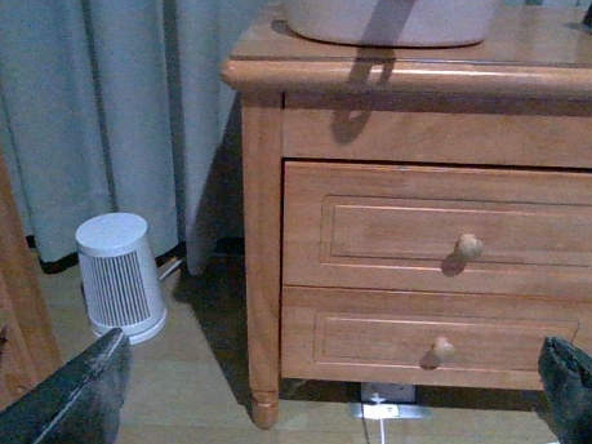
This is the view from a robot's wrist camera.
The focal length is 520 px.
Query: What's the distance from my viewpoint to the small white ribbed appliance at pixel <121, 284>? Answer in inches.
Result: It's roughly 32.7 inches from the lens.
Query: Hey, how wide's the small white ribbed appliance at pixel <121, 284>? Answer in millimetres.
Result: Somewhere near 117 millimetres.
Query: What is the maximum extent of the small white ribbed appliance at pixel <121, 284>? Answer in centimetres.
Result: Somewhere around 21.8 centimetres.
